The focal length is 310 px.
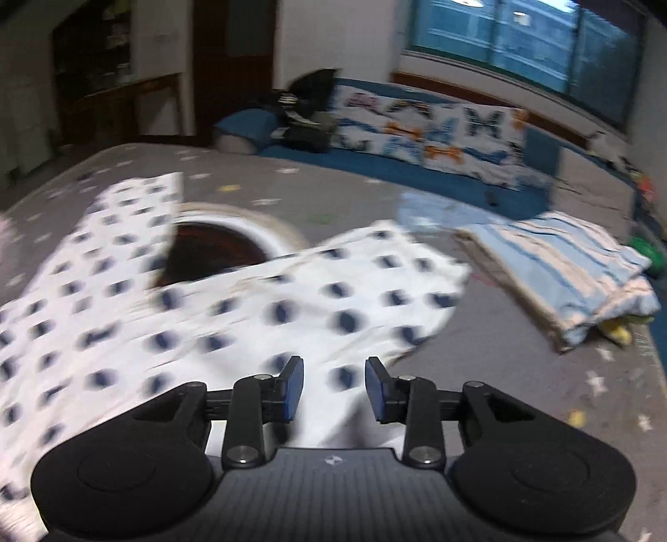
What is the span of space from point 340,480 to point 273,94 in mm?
1824

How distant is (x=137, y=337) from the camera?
0.209 meters

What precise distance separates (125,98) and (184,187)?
2228 millimetres

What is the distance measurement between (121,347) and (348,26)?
2165 millimetres

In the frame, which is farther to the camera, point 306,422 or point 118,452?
point 306,422

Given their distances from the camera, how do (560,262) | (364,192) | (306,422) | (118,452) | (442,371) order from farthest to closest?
(364,192), (560,262), (442,371), (306,422), (118,452)

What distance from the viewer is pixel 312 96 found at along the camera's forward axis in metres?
1.594

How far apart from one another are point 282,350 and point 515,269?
25.0 cm

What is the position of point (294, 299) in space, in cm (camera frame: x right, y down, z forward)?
(-3.2, 0.9, 25.9)

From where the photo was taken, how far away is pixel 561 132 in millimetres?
1501

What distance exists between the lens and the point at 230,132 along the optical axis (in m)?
1.271

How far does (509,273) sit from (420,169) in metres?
1.312

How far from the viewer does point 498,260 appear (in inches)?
12.02

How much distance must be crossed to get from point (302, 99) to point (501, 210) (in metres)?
1.176

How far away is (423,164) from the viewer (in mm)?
1489

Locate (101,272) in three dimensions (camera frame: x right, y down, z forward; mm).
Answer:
(-247, -18, 263)

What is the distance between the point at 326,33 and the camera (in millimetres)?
1537

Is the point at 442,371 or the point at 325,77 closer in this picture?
the point at 442,371

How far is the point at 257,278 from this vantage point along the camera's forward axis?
0.275m

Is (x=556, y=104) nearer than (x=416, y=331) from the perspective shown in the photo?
No

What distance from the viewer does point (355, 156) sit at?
4.795 feet

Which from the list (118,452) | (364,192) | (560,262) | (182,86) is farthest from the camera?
(182,86)

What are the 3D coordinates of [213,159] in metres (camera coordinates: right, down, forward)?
(-0.220, -0.238, 0.507)
